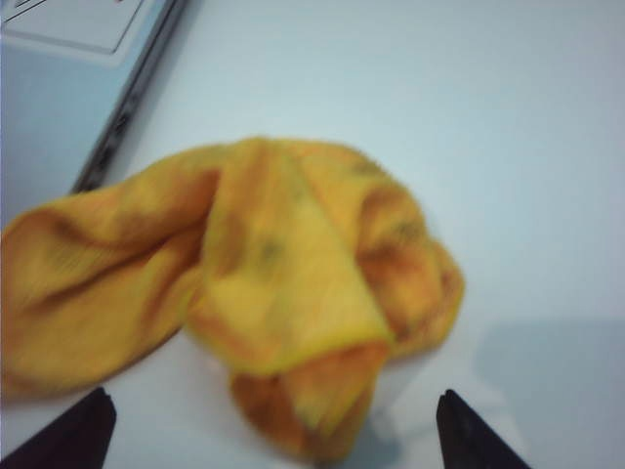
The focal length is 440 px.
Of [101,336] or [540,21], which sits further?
[540,21]

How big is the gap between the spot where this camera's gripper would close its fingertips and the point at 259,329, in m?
0.064

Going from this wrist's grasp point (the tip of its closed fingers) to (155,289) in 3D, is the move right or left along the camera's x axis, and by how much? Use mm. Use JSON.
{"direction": "left", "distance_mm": 67}

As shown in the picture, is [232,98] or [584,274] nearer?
[584,274]

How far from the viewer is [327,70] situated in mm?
252

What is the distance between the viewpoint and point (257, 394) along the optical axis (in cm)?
18.2

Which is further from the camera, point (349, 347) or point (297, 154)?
point (297, 154)

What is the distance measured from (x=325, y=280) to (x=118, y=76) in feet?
0.573

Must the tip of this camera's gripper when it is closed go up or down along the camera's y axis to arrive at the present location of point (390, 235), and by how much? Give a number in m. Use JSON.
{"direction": "up", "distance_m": 0.036}

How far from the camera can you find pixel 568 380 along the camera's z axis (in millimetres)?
189

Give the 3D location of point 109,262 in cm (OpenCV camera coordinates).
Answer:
(-9.7, 1.4, 20.9)

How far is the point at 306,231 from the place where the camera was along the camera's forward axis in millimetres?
165

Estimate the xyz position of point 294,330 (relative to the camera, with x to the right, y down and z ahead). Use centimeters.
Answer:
(-0.8, 3.2, 14.7)

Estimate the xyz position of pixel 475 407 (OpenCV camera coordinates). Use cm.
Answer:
(6.7, 7.4, 19.0)

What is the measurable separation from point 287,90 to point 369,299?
0.149 metres

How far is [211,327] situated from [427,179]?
0.127 m

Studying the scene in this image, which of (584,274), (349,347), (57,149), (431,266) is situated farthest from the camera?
(57,149)

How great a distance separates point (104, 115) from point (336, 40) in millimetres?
134

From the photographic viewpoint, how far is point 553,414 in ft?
0.610

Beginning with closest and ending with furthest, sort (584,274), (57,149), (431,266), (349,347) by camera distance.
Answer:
(349,347) → (431,266) → (584,274) → (57,149)

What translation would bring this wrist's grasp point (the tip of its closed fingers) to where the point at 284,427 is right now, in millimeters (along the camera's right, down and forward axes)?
(-5, 41, 85)

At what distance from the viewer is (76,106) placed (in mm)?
238

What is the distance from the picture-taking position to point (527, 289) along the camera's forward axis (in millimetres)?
203

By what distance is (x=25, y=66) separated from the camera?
0.823 feet

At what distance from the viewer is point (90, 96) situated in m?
0.239

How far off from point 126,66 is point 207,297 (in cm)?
14.9

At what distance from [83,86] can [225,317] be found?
6.41 inches
